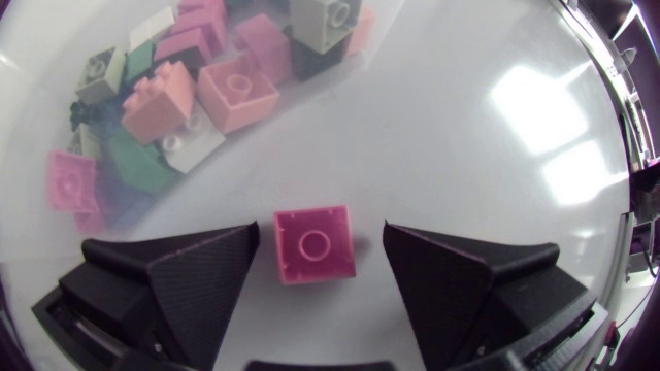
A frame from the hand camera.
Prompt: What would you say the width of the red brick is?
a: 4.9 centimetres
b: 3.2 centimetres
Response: b

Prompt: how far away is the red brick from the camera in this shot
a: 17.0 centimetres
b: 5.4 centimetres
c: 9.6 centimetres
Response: c

